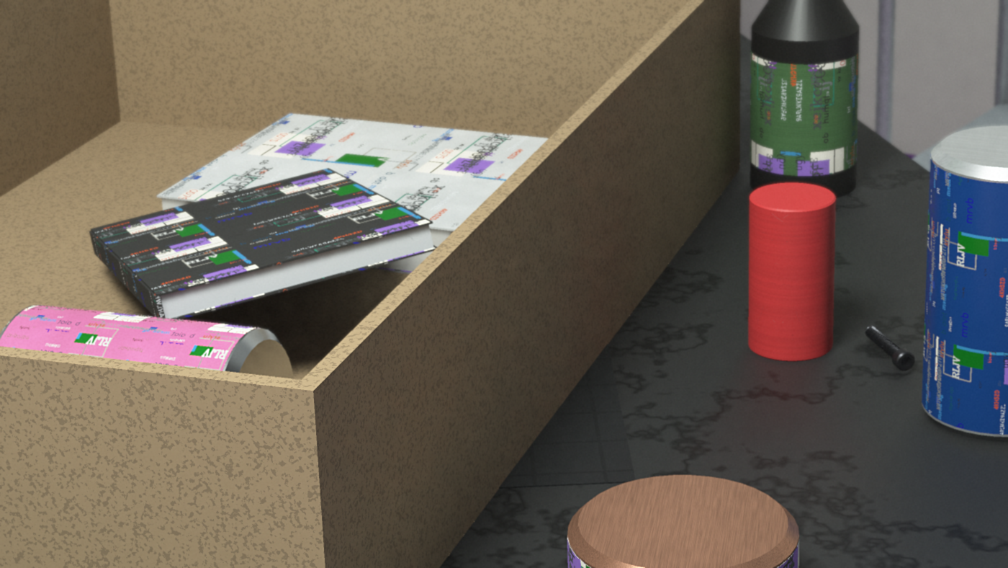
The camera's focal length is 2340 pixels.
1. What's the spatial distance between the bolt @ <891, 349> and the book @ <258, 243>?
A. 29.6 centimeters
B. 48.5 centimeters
A.
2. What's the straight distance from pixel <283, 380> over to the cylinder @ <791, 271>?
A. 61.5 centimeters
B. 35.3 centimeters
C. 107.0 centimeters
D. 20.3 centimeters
B.
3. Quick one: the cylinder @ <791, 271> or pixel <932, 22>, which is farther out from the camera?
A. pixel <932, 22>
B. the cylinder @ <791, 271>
A.
